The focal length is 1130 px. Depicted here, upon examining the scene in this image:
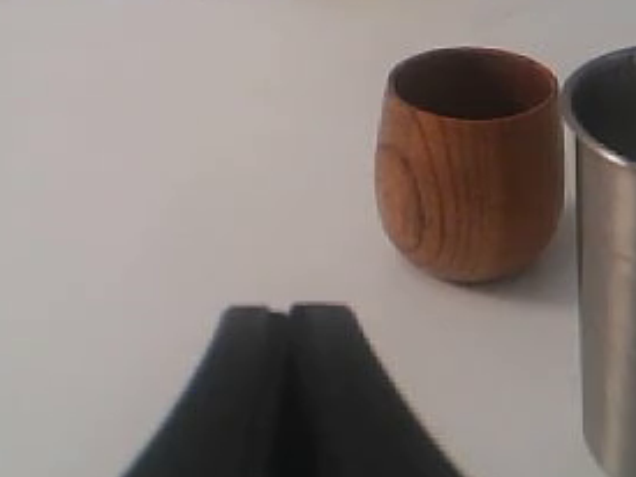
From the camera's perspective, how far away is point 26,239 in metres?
0.48

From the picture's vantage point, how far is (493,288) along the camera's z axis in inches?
17.88

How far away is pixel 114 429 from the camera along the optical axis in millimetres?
391

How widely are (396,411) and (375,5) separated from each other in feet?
2.01

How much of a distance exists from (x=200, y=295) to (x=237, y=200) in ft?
0.23

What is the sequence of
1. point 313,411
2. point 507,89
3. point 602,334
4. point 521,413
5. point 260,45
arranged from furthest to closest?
1. point 260,45
2. point 507,89
3. point 521,413
4. point 602,334
5. point 313,411

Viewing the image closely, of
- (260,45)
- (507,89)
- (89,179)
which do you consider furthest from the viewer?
(260,45)

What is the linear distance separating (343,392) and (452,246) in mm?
340

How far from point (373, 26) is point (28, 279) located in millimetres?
288

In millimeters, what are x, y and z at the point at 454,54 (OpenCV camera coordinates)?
(54, -73, 449)

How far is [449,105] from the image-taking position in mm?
454

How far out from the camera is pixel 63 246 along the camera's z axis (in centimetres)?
47.6

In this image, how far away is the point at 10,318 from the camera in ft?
1.44

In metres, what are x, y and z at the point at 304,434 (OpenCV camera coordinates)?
(-0.001, 0.016, 0.097)

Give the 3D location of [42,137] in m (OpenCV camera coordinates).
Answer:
(-0.135, -0.049, 0.553)

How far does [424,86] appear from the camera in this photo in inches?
17.62

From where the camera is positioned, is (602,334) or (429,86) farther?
(429,86)

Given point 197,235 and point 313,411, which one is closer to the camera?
point 313,411

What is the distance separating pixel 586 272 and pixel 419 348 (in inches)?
3.85

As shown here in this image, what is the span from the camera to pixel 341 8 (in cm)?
68.5

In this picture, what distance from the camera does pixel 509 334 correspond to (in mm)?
431

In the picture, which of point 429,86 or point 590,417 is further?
point 429,86

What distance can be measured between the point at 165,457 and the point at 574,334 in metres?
0.36
